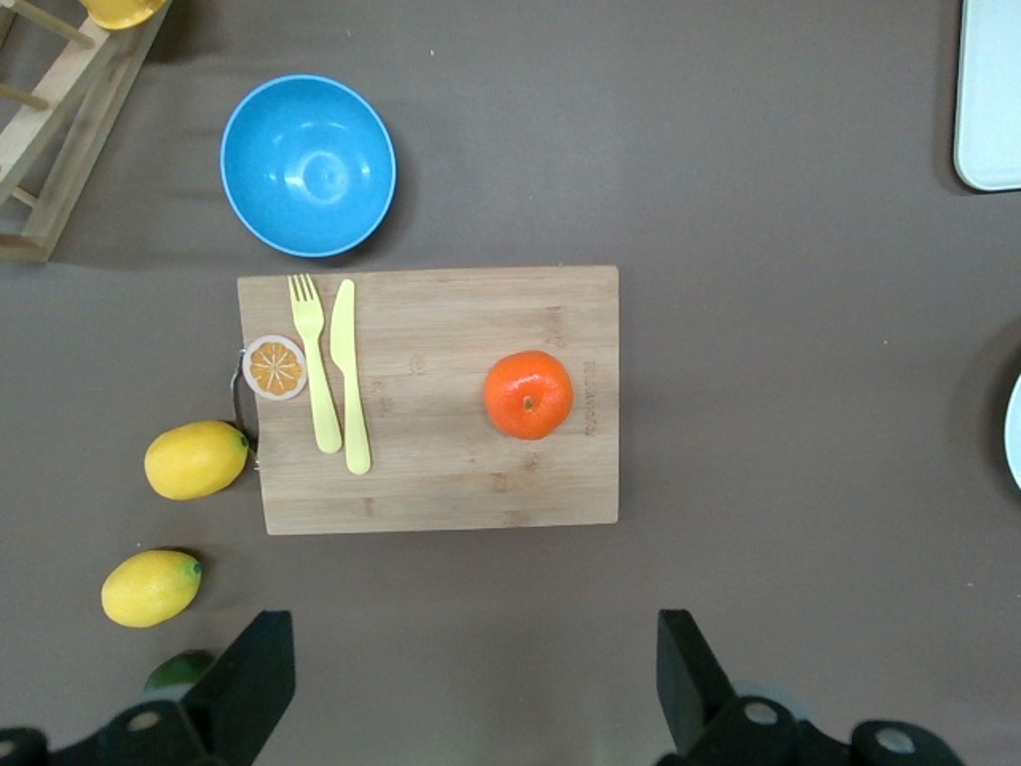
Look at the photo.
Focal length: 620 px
Query: What distance is the orange near x=530, y=391 from the camera at in centimeters? Number only.
Result: 49.6
Query: How wide must the gripper open to fit around the orange near x=530, y=391 in centimeters? Number only.
Result: 7.2
